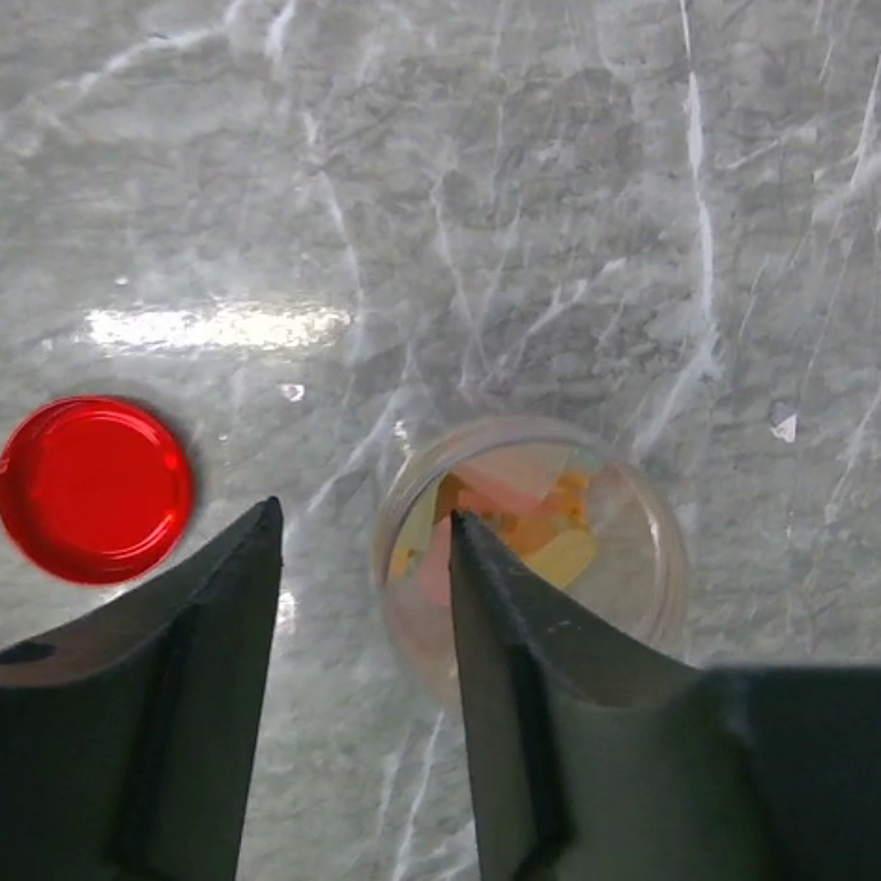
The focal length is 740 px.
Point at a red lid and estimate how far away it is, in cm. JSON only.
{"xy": [92, 477], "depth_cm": 25.4}
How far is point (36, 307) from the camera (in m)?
0.248
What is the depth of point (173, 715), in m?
0.074
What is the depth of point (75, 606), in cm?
26.1
